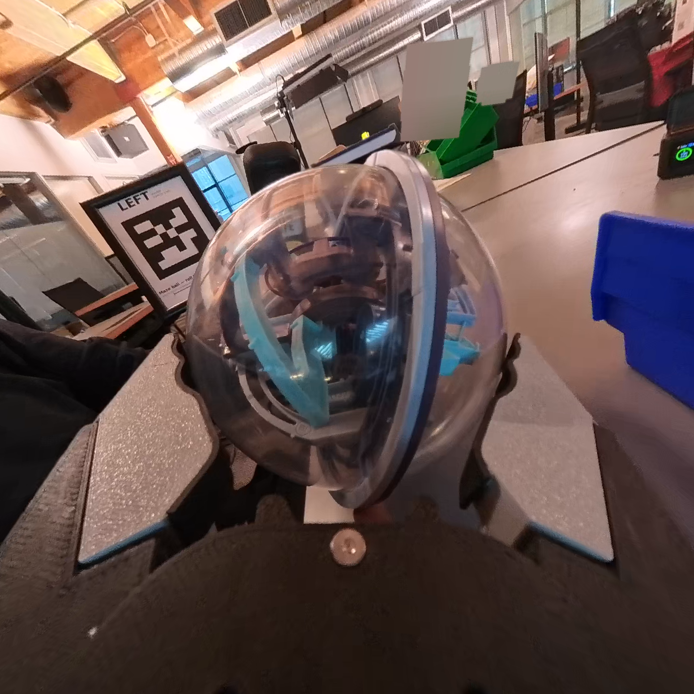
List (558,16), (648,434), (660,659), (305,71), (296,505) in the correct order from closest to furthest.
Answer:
(660,659), (648,434), (296,505), (305,71), (558,16)

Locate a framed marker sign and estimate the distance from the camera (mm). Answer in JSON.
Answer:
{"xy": [157, 240], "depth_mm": 705}

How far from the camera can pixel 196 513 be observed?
2.47 inches

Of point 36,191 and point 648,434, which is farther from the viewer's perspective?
point 36,191

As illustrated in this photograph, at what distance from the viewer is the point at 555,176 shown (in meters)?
0.585

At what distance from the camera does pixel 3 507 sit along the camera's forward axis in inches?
8.50

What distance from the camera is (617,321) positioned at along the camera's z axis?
17.5cm

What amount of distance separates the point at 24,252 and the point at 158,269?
165.42 inches

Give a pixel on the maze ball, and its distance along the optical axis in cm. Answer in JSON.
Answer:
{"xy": [338, 319], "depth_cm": 10.2}

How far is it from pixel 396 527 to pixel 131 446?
65mm

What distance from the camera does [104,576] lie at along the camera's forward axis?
0.049 metres

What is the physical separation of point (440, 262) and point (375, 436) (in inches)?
2.29

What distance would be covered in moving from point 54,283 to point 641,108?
5673 mm

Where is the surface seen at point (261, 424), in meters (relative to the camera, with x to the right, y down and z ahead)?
(-0.032, 0.029, 0.108)

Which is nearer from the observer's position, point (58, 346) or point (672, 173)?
point (58, 346)

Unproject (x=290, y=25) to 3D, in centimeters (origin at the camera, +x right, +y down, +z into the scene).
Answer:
(-68.7, -393.2, 356.1)

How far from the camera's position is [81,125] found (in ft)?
13.948

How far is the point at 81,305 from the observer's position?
2260mm

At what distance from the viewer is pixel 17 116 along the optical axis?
3.745 meters
